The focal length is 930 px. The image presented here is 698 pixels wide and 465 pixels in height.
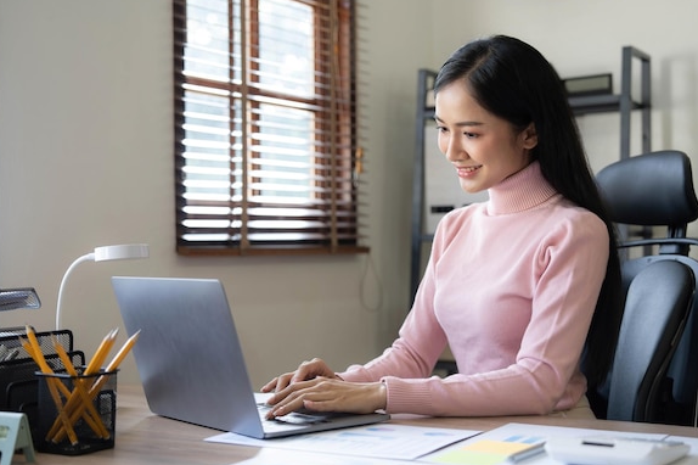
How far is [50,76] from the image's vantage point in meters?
2.55

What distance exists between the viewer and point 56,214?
100 inches

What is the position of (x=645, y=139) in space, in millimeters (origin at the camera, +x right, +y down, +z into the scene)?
(1158, -364, 3653)

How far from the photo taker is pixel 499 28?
13.4ft

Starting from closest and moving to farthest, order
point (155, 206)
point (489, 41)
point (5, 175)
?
point (489, 41)
point (5, 175)
point (155, 206)

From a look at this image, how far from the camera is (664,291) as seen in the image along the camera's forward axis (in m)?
1.79

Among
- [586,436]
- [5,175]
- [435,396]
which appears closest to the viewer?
[586,436]

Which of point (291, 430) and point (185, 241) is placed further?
point (185, 241)

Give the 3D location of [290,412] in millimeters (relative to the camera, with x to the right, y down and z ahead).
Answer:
(-83, 254, 1318)

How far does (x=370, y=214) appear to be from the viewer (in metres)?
3.86

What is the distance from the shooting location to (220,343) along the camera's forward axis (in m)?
1.18

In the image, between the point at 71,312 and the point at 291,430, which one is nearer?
the point at 291,430

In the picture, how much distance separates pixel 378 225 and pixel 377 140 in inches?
14.0

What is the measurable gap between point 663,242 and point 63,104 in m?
1.62

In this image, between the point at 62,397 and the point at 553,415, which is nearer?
the point at 62,397

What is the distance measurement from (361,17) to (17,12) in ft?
5.46

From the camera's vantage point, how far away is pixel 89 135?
2661mm

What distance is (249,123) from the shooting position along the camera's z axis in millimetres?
3252

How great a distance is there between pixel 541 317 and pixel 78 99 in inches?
64.1

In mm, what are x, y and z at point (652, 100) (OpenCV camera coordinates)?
(1194, -519, 3677)

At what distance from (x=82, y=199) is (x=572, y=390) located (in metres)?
1.58

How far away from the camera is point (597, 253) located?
157cm

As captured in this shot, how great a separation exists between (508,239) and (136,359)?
2.30 ft
